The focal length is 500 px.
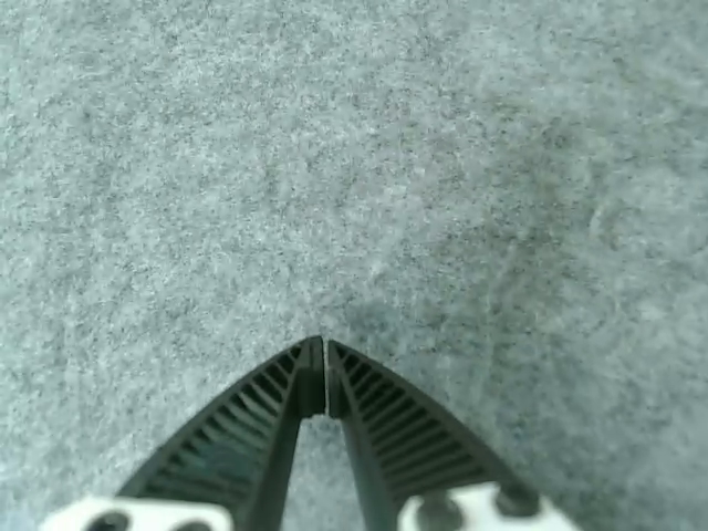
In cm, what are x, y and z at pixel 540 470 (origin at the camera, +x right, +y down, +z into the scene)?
(5.3, 5.8, 14.2)

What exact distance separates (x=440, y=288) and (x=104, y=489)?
0.400ft

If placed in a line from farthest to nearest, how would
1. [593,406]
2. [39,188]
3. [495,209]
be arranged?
[39,188] > [495,209] > [593,406]

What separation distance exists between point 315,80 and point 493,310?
109 millimetres

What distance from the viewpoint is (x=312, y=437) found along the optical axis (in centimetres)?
15.2

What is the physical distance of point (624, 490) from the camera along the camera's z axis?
0.453 ft

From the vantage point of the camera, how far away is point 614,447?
0.465ft

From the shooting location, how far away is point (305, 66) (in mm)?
195

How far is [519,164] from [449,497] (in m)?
0.127

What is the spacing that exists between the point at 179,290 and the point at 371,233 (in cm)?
6.8

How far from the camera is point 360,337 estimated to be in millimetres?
160

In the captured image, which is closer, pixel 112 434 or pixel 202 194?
pixel 112 434

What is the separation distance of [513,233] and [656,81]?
7.6 cm

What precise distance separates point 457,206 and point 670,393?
0.084 meters

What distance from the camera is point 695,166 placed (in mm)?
164

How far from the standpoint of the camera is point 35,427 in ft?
0.534

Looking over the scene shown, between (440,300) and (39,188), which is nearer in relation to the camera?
(440,300)

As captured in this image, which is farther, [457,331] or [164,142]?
[164,142]

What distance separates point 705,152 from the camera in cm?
16.5

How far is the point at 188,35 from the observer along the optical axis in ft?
0.678

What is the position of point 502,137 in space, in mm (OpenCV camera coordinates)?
(53, -45, 175)

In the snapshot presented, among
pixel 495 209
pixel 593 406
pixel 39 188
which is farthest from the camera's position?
pixel 39 188

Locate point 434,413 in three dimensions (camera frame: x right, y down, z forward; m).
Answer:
(0.016, 0.029, 0.098)
